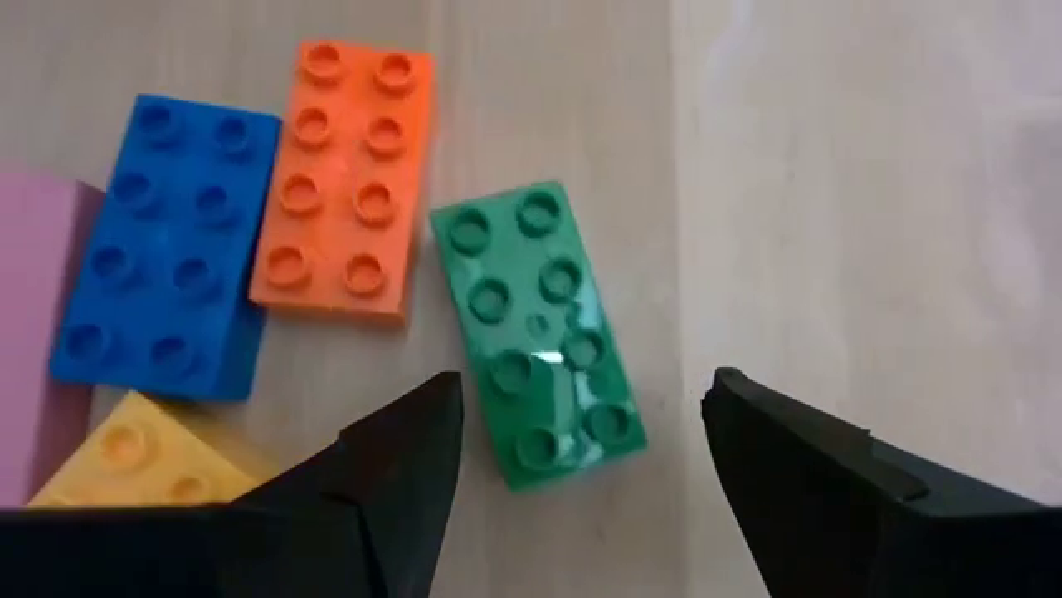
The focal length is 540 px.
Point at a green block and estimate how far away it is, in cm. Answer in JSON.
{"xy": [543, 356], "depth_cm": 11.6}
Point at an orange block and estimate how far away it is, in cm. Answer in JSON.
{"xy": [337, 241], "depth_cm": 11.6}
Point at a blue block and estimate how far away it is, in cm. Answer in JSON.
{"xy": [160, 333], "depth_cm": 10.8}
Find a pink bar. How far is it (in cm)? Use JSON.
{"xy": [50, 206], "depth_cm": 11.6}
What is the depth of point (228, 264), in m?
0.11
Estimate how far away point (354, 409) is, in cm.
12.8
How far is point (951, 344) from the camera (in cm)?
15.0
